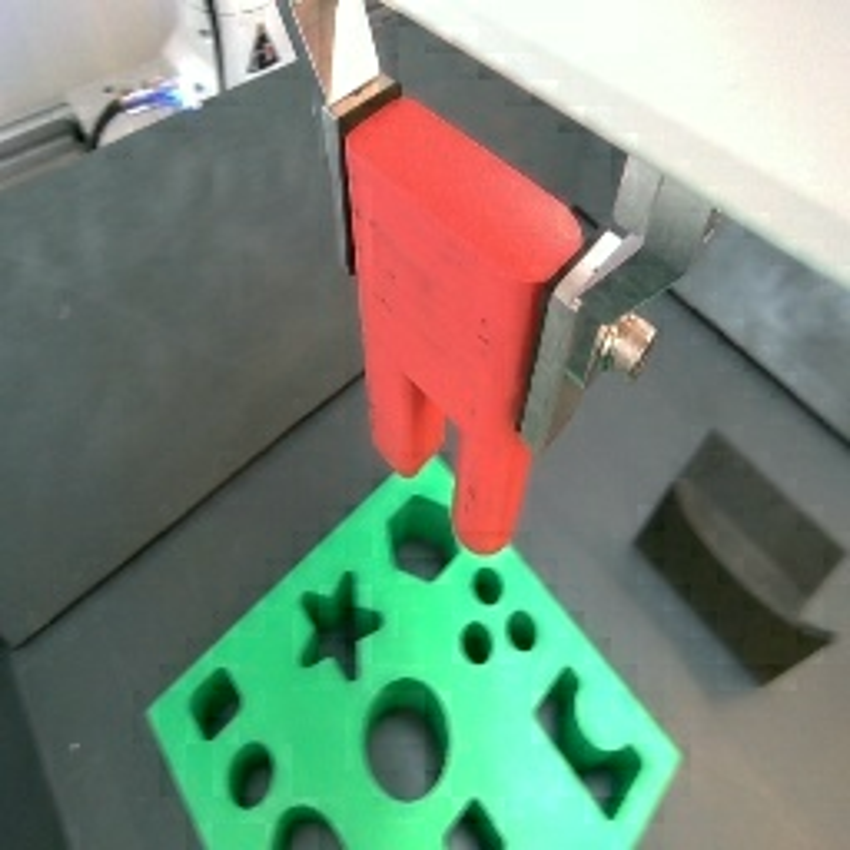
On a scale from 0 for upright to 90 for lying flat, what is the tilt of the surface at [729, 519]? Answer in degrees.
88 degrees
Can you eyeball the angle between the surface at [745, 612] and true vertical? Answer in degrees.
2 degrees
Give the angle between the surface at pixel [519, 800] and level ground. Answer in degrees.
1 degree
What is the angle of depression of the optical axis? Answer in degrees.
54 degrees
